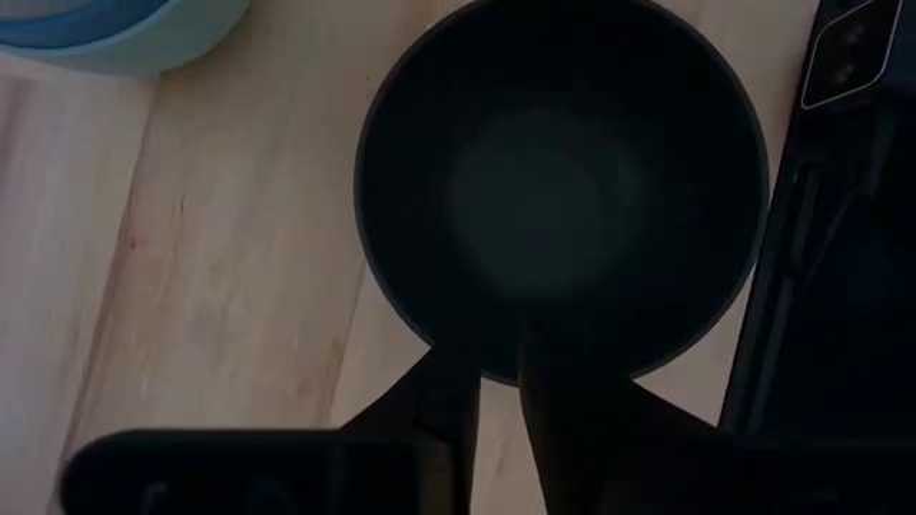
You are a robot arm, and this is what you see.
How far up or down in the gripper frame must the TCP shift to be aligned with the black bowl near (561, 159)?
For the arm to point straight at the black bowl near (561, 159), its up/down shift in gripper coordinates is 2.4 centimeters up.
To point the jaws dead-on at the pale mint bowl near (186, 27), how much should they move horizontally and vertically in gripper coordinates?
The sideways and vertical offset from the gripper's axis to the pale mint bowl near (186, 27) is 12.6 centimeters to the left and 8.2 centimeters up.
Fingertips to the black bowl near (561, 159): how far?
15.0 centimeters.
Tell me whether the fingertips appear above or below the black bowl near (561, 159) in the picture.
In the picture, the fingertips are below the black bowl near (561, 159).
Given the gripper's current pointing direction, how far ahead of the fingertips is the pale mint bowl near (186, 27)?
The pale mint bowl near (186, 27): 11.8 centimeters.
